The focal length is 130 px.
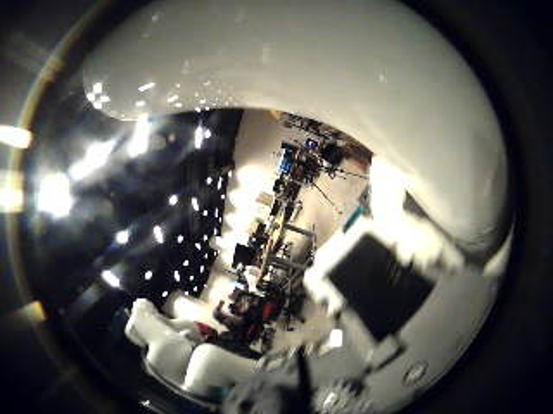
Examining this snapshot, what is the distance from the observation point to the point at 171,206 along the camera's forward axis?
11.116ft

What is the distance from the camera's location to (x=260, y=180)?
5.765 m

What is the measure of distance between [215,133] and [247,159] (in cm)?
186.3

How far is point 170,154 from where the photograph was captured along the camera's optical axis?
274.9 cm

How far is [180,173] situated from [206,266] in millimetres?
5488

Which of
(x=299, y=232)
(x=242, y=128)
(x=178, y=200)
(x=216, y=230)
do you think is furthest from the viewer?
(x=216, y=230)

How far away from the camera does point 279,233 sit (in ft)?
6.880

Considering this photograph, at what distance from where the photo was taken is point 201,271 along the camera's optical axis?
5.927 meters

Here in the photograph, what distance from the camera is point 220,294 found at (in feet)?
17.373

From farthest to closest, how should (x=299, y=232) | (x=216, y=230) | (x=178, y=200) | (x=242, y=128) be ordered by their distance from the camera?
(x=216, y=230), (x=242, y=128), (x=178, y=200), (x=299, y=232)

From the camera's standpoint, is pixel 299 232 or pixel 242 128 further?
pixel 242 128

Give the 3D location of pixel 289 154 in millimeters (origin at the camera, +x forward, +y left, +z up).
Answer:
(4230, -517, 1660)

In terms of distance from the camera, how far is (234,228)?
683.6 centimetres

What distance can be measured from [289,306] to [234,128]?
6443 millimetres

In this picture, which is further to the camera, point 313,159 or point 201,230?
point 201,230

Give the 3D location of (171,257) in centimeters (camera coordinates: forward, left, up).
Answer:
(377.9, 376.7, -202.0)

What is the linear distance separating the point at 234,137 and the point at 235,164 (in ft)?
4.250

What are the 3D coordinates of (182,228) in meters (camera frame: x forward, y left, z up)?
(4.110, 3.364, -0.929)

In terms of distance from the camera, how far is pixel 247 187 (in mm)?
6031

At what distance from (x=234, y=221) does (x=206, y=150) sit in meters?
3.879

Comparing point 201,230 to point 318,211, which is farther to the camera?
point 201,230

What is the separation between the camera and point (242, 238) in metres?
6.730

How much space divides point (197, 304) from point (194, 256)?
2281 millimetres
